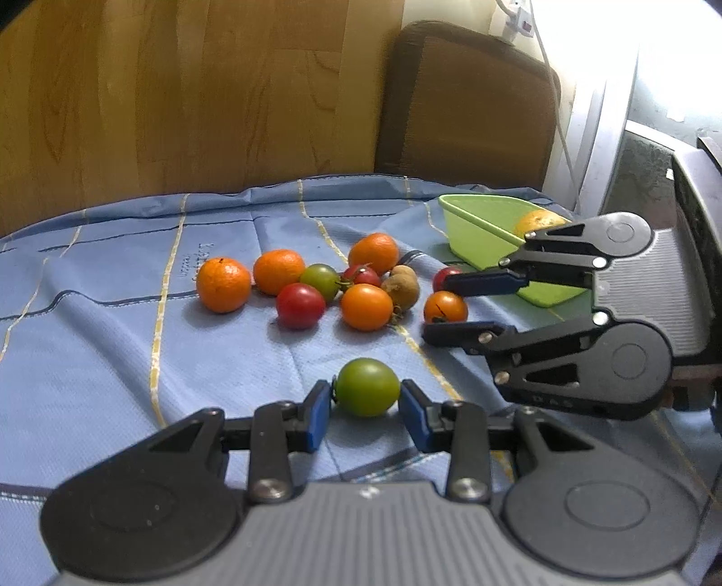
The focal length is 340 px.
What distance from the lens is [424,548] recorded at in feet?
0.145

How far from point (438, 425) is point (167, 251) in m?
0.297

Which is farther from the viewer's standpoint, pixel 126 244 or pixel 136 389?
pixel 126 244

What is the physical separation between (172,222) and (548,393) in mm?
411

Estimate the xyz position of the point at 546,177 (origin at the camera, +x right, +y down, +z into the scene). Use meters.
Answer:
(0.386, -0.285, 0.623)

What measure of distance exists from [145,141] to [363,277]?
1.163 ft

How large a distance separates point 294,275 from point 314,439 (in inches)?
5.79

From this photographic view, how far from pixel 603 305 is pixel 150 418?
23.2 centimetres

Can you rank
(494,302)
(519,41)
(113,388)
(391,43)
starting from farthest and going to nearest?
(519,41)
(391,43)
(494,302)
(113,388)

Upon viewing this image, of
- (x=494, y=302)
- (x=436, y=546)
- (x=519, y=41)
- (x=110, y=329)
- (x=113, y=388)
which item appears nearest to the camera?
(x=436, y=546)

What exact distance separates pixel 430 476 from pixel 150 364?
0.160m

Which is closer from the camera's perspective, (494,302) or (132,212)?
(494,302)

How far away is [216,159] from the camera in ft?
1.241

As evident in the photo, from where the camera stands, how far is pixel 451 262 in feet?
1.068

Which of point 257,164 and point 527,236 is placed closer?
point 527,236

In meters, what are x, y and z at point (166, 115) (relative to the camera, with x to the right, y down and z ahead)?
(-0.256, -0.244, 0.315)

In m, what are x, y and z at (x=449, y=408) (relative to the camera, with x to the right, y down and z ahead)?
(0.026, 0.033, 0.106)

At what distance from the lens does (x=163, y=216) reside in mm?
366

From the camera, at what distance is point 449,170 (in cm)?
51.4

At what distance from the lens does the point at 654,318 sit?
114 millimetres

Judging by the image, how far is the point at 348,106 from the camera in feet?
1.321

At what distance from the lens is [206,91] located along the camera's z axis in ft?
1.048

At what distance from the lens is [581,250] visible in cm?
17.0
